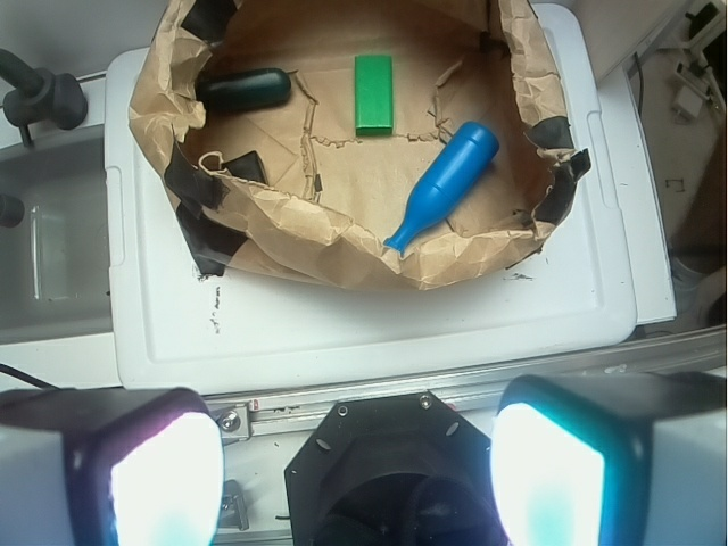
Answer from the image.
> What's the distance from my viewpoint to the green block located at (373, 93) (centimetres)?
29.7 cm
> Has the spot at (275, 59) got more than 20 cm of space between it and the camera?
yep
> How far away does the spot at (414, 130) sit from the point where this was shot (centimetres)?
30.0 cm
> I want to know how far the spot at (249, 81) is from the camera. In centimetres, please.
29.1 cm
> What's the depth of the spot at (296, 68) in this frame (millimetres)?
307 mm
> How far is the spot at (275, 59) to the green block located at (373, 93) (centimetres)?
8.8 cm
